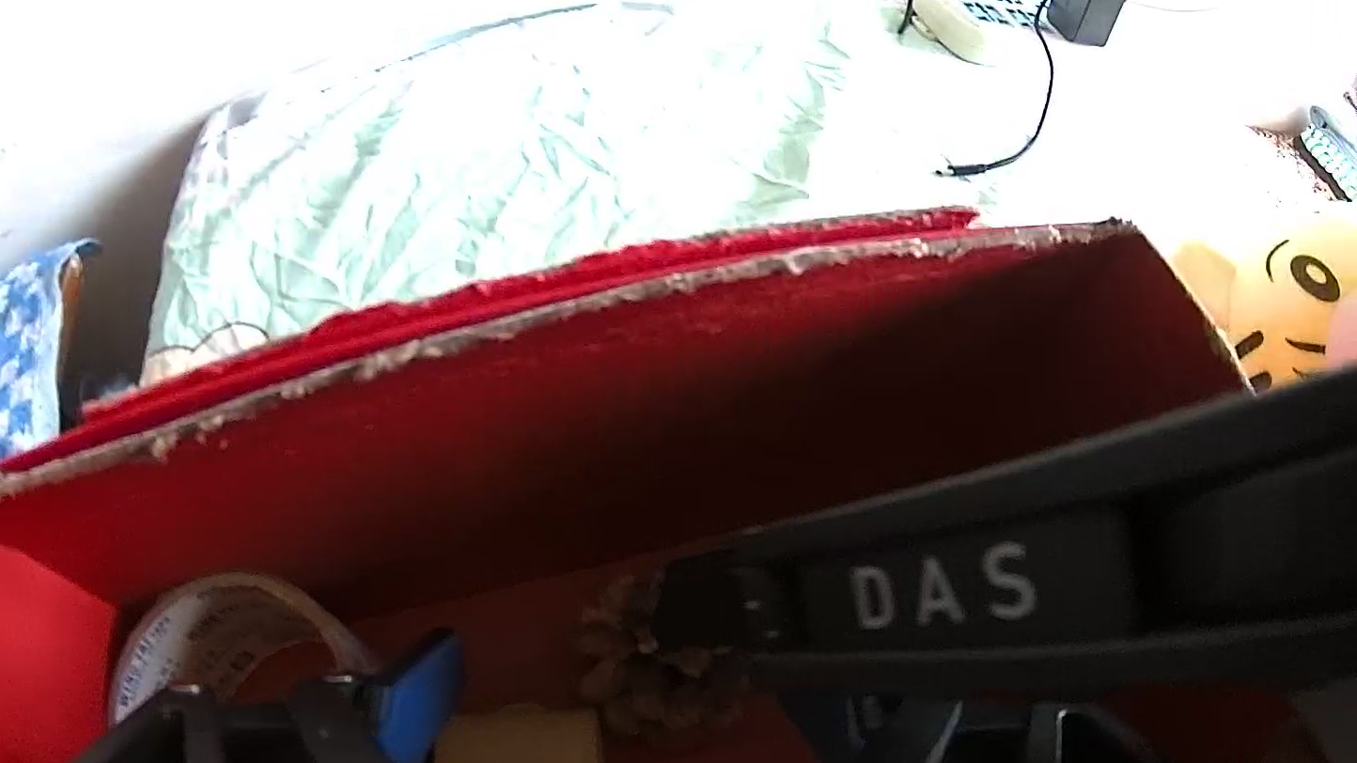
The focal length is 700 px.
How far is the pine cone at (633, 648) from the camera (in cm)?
19.2
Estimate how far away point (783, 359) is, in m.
0.146
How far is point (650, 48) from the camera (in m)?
0.382
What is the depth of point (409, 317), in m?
0.115
